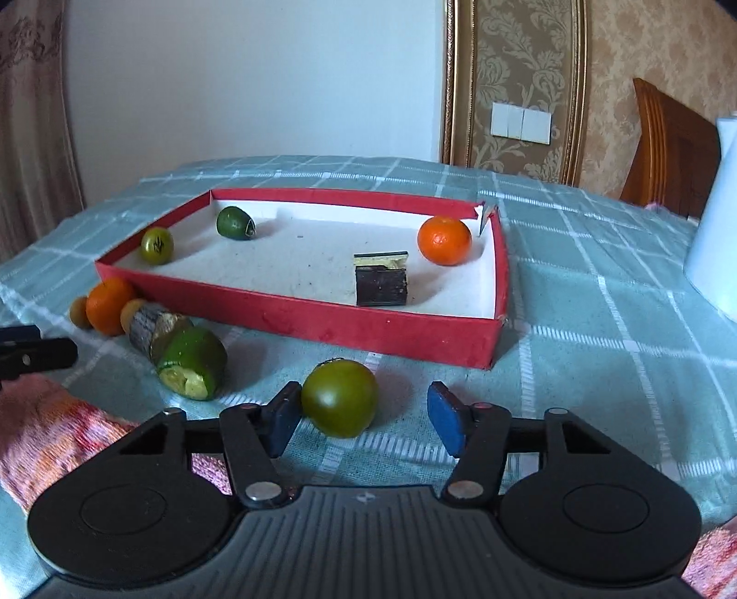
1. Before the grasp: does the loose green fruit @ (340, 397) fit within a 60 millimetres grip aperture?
Yes.
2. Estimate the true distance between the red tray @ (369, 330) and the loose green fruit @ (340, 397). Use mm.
About 52 millimetres, straight-line.
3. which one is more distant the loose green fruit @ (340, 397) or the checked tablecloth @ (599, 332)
Farther: the checked tablecloth
